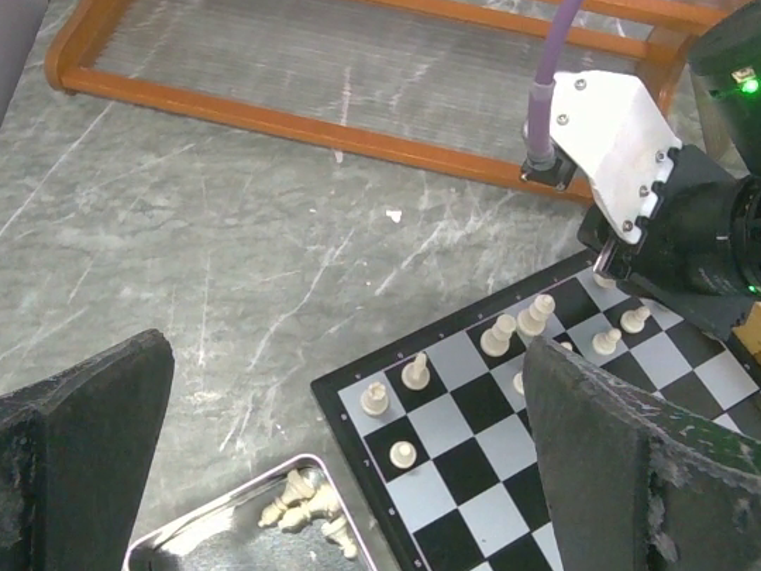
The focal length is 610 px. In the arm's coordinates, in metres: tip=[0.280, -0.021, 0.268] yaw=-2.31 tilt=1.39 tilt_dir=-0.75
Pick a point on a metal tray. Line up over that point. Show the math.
Metal tray: pixel (212, 561)
Spot straight below the gripper: (335, 495)
Gap right in the image ≈ -0.071 m
Gap up in the image ≈ -0.036 m
Image right, in the arm's axes = (cos(yaw), sin(yaw)) = (cos(-2.31), sin(-2.31)) = (-0.674, -0.739)
Image up, in the arm's axes = (-sin(yaw), cos(yaw)) = (0.739, -0.674)
Move = gap right × image right + gap up × image up = -0.071 × (-0.674, -0.739) + (-0.036) × (0.739, -0.674) = (0.021, 0.077) m
New position = tip + move = (0.280, -0.021) + (0.021, 0.077) = (0.301, 0.056) m
Distance to move = √(0.021² + 0.077²) = 0.080 m
Lined up to begin with (within 0.02 m)? 0.080 ≥ 0.02, so no
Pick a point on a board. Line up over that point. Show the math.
Board: pixel (461, 505)
Spot straight below the gripper: (335, 495)
Gap right in the image ≈ 0.076 m
Gap up in the image ≈ -0.004 m
Image right, in the arm's axes = (cos(yaw), sin(yaw)) = (cos(-2.31), sin(-2.31)) = (-0.674, -0.739)
Image up, in the arm's axes = (-sin(yaw), cos(yaw)) = (0.739, -0.674)
Move = gap right × image right + gap up × image up = 0.076 × (-0.674, -0.739) + (-0.004) × (0.739, -0.674) = (-0.054, -0.053) m
New position = tip + move = (0.280, -0.021) + (-0.054, -0.053) = (0.226, -0.074) m
Distance to move = √((-0.054)² + (-0.053)²) = 0.076 m
Lined up to begin with (within 0.02 m)? 0.076 ≥ 0.02, so no
